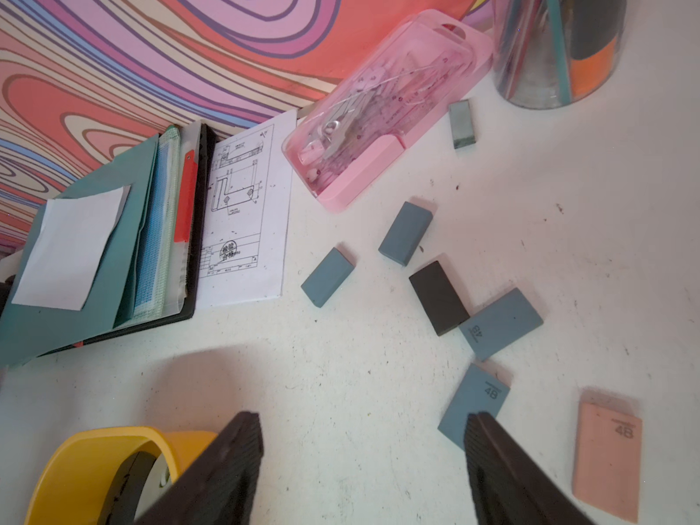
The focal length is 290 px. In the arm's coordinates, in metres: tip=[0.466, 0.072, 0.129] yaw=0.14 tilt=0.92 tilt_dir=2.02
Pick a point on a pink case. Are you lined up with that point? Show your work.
Pink case: at (427, 64)
Going straight down, the gripper lands at: (436, 411)
Error right in the image ≈ 0.020 m, after correcting for the viewing angle (in raw pixels, the point is left of the landing spot)
Error up in the image ≈ 0.275 m
Image right, in the arm's axes = (cos(yaw), sin(yaw)) = (cos(0.14), sin(0.14)) = (0.990, 0.140)
Image up, in the arm's axes = (-sin(yaw), cos(yaw)) = (-0.140, 0.990)
Move = error right × image right + error up × image up = 0.020 × (0.990, 0.140) + 0.275 × (-0.140, 0.990) = (-0.019, 0.275) m
New position = tip + move = (0.466, 0.072) + (-0.019, 0.275) = (0.447, 0.347) m
Length of the move = √((-0.019)² + 0.275²) = 0.276 m
Lined up (within 0.02 m)? 0.276 ≥ 0.02, so no
